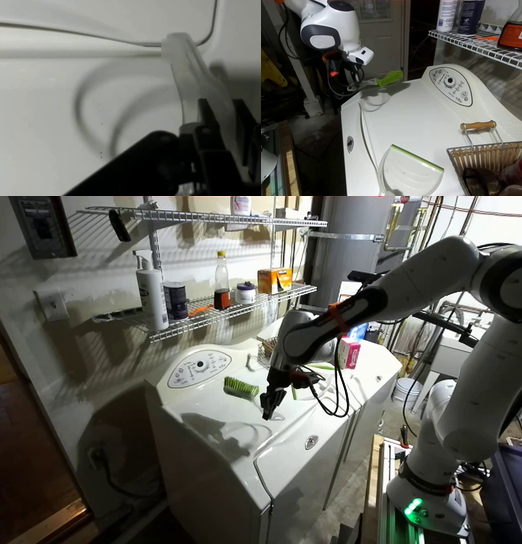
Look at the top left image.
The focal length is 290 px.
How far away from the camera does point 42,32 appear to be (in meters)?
0.267

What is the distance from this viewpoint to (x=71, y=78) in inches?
11.03

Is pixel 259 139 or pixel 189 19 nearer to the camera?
pixel 259 139

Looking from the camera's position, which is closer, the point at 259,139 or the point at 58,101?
the point at 259,139

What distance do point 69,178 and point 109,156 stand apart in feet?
0.153

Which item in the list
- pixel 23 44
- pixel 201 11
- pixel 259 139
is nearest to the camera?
pixel 259 139

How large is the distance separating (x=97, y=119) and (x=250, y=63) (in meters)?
0.177

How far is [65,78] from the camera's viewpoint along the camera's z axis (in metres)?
0.279

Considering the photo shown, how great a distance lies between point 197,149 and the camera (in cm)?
11.2

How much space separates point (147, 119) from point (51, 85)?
0.333 ft

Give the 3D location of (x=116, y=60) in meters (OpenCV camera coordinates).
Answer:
(-0.013, -0.036, 0.284)

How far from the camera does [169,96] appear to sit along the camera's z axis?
0.307 meters

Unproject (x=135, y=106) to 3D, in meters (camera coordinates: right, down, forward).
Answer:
(0.006, 0.009, 0.304)

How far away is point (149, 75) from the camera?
0.966 feet

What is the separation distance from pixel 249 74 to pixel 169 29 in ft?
0.346

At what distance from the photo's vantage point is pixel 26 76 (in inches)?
10.68

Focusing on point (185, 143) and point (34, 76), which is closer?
point (185, 143)

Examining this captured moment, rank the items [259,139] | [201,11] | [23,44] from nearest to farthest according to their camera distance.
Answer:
[259,139]
[23,44]
[201,11]

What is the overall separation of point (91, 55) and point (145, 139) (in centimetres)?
17.4

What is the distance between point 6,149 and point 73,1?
0.151 metres

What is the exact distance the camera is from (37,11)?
265mm

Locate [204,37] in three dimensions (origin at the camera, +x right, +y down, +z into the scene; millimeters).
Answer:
(78, -65, 301)

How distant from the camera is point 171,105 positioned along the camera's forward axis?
1.022ft
